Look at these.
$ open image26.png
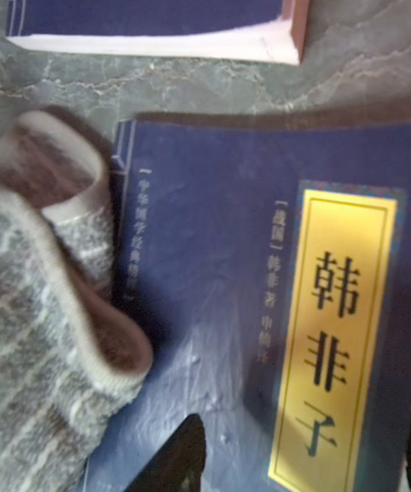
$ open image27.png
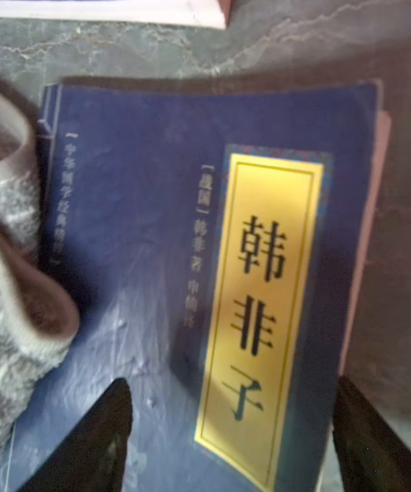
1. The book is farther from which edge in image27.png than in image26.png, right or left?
right
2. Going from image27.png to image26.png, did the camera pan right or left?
left
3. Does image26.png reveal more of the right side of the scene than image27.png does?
no
